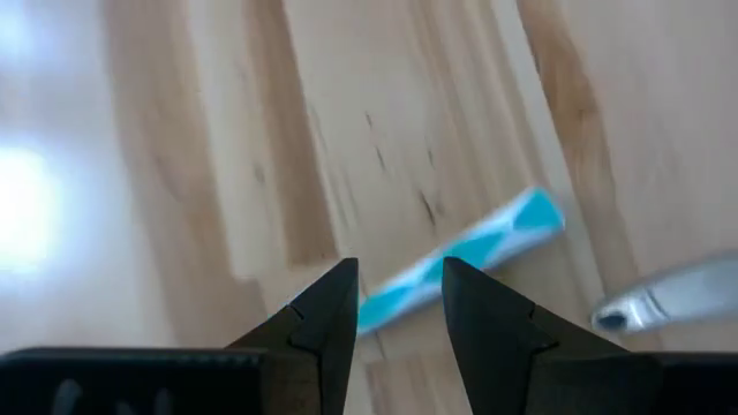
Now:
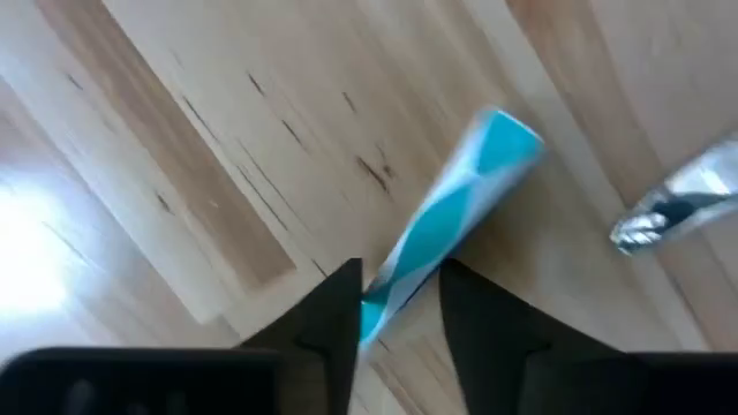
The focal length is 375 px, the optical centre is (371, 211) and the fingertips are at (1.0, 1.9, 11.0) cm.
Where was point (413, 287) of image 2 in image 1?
[421, 302]
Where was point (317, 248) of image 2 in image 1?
[362, 247]
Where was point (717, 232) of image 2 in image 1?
[668, 334]
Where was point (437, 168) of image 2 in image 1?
[476, 219]
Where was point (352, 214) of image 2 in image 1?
[400, 232]
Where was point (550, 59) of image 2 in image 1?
[575, 172]
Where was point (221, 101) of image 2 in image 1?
[340, 123]
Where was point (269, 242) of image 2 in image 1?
[326, 231]
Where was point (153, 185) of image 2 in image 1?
[259, 160]
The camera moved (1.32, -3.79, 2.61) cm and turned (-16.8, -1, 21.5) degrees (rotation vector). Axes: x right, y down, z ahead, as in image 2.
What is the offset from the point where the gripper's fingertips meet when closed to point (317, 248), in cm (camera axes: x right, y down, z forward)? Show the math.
Same point in image 1: (362, 247)
Lens distortion: small
Without the rotation = (362, 247) rotated by (16.8, 1, -21.5) degrees = (362, 138)
Shift in y = 138 - 248 = -110 px
Pixels from centre = 138 - 211 = -73 px
Depth = (focal length * move down - pixels from centre * move ahead) / shift = (375 * (-3.79) - (-73) * 2.61) / (-110) = (-1421.25 - (-190.53)) / (-110) = -1230.72 / (-110) = 11.2 cm
Right of the camera = (x - centre x) * depth / focal length = (317 - 371) * 11.2 / 375 = -1.6 cm
Down from the camera = (y - centre y) * depth / focal length = (248 - 211) * 11.2 / 375 = 1.1 cm
From the fingertips = (right, down, depth) - fingertips = (-1.6, 1.1, 11.2) - (1.0, 1.9, 11.0) = (-2.6, -0.8, 0.2) cm
Between the fingers? maybe
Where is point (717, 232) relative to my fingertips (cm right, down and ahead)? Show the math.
Same point in image 1: (668, 334)
Lens distortion: small
Without the rotation = (668, 334) rotated by (16.8, 1, -21.5) degrees = (680, 106)
Shift in y = 106 - 232 = -126 px
Pixels from centre = 106 - 211 = -105 px
Depth = (focal length * move down - pixels from centre * move ahead) / shift = (375 * (-3.79) - (-105) * 2.61) / (-126) = (-1421.25 - (-274.05)) / (-126) = -1147.2 / (-126) = 9.1 cm
Right of the camera ≈ 8.6 cm
Down from the camera ≈ 0.5 cm
From the fingertips = (right, down, depth) - fingertips = (8.6, 0.5, 9.1) - (1.0, 1.9, 11.0) = (7.6, -1.4, -1.9) cm
Between the fingers? no
